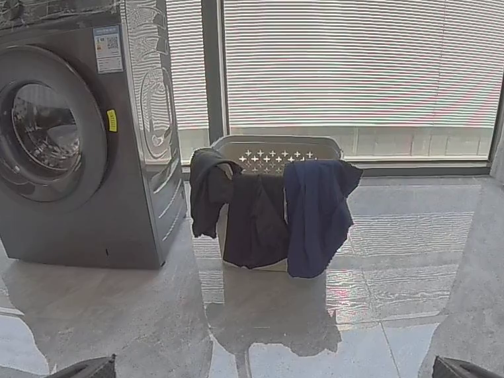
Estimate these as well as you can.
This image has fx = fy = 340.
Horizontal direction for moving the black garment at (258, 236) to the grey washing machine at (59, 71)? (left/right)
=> left
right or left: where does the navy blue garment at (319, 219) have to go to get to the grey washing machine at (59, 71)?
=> left
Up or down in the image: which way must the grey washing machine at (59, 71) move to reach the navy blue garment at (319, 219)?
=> down
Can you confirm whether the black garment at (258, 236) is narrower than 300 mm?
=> yes
